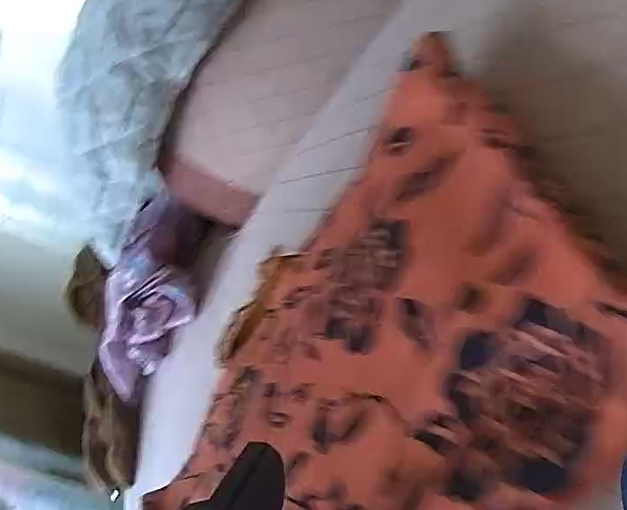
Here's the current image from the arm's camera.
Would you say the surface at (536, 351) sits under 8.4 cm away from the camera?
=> no
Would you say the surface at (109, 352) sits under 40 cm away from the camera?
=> no
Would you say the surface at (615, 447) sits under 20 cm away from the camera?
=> yes
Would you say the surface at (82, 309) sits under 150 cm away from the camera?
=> yes
